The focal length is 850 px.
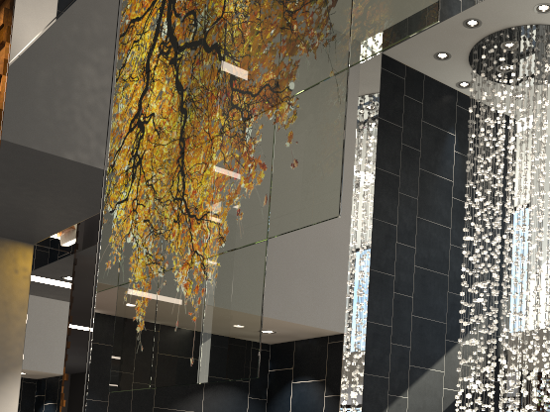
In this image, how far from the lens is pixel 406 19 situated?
123 inches

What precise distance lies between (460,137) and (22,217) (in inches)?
333

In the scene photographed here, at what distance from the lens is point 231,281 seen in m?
3.66

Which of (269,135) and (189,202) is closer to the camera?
(269,135)

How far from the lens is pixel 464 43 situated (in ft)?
31.0

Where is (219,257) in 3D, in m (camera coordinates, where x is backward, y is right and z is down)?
(-3.78, -0.24, 0.23)

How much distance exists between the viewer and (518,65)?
32.1 feet

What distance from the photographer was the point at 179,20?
15.2ft

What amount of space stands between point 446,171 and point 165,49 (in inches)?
235

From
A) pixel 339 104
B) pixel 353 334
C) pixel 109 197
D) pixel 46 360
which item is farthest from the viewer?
pixel 353 334

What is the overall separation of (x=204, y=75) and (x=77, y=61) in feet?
5.50

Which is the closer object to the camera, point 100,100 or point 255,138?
point 100,100

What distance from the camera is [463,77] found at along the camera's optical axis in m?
10.2

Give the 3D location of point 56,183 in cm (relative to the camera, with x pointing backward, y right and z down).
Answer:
(-249, -61, -5)

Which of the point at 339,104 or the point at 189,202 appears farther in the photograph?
the point at 189,202

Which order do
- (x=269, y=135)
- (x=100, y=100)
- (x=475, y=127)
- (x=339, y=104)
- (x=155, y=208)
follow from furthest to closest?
(x=475, y=127) > (x=155, y=208) > (x=269, y=135) > (x=339, y=104) > (x=100, y=100)

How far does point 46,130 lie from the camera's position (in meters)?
2.51

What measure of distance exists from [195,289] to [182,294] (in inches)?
4.5

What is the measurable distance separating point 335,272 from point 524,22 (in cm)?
311

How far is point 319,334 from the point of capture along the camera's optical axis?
882 centimetres

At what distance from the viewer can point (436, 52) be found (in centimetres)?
970

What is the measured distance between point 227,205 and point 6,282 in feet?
5.22

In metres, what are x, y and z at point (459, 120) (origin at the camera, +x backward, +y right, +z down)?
(-10.39, 2.17, -0.98)
